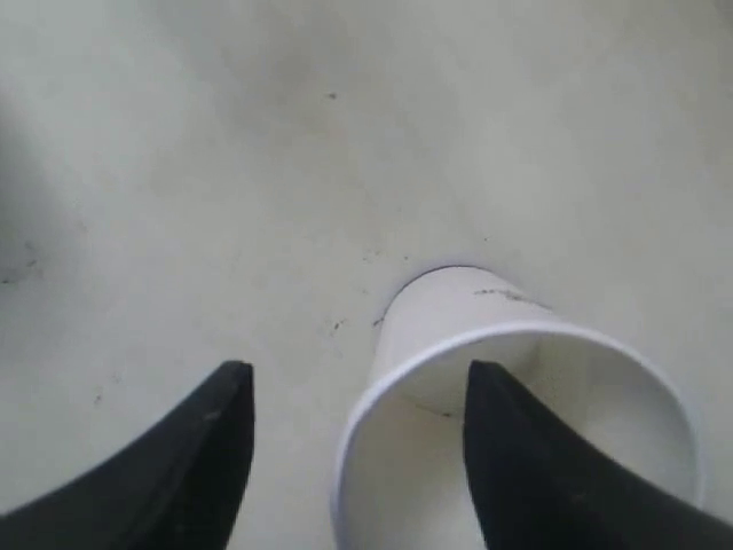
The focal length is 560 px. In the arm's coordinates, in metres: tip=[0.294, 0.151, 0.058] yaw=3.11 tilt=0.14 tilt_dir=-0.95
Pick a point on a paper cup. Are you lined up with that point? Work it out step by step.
Paper cup: pixel (435, 315)
Where the gripper would land: (362, 401)
Gap right in the picture ≈ 0.016 m
Gap up in the picture ≈ 0.014 m
Picture right, in the arm's axes = (cos(yaw), sin(yaw)) = (cos(3.11), sin(3.11)) = (-1.000, 0.032)
Picture up, in the arm's axes = (-sin(yaw), cos(yaw)) = (-0.032, -1.000)
Move = gap right * picture right + gap up * picture up = 0.016 * (-1.000, 0.032) + 0.014 * (-0.032, -1.000) = (-0.016, -0.013) m
New position = tip + move = (0.294, 0.151) + (-0.016, -0.013) = (0.278, 0.138) m
Length of the move = sqrt((-0.016)^2 + (-0.013)^2) = 0.021 m
Lined up (within 0.02 m)? 0.021 >= 0.02, so no
